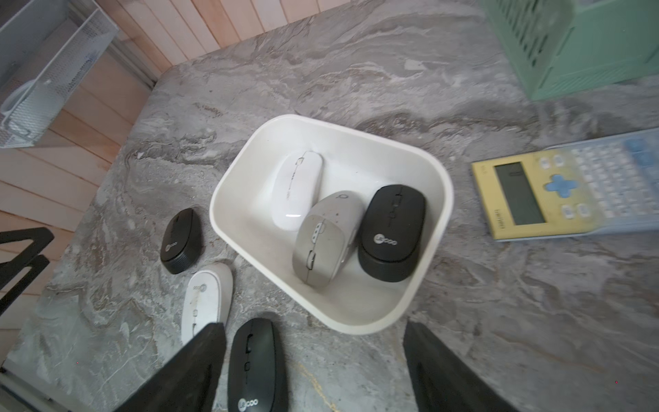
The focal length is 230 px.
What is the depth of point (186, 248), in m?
0.326
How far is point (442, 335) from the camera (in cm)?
20.7
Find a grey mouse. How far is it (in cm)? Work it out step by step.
Location: (326, 242)
Edges: (299, 278), (355, 194)
Size in the image = √((355 - 299)² + (278 - 194)²) = 101 px
Real size ≈ 10.9 cm
Distance from the camera = focal length · real size / size in the image = 230 · 10.9 / 101 = 24.8 cm
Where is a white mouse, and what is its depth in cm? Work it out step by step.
Location: (298, 175)
Edges: (289, 230), (302, 150)
Size in the image = √((302 - 289)² + (230 - 150)²) = 81 px
Real size ≈ 10.9 cm
Distance from the camera = focal length · real size / size in the image = 230 · 10.9 / 81 = 31.0 cm
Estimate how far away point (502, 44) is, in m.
0.303
